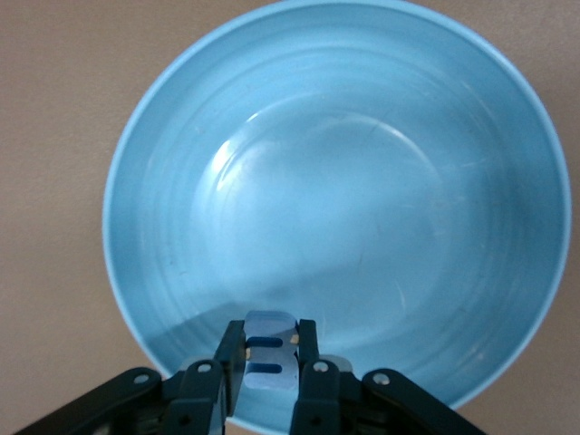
Depth reading at the pale blue letter at <270, 359>? Use cm.
15.1 cm.

How far is the surface at <15, 164> from where the picture was taken? Use cm.
17.1 cm.

How far is the blue plate at <344, 199> from me, looking through this camera? Use cm.
16.8 cm.

Which is nearest the camera out of the surface at <174, 96> and the surface at <55, 354>?
The surface at <174, 96>.

How far do you reckon the pale blue letter at <270, 359> is from the surface at <397, 361>? Use cm.
7.2 cm.

Is the surface at <44, 214> out past 40 cm from the camera?
No.

Depth to the surface at <54, 169>, please. Use cm.
17.1 cm.

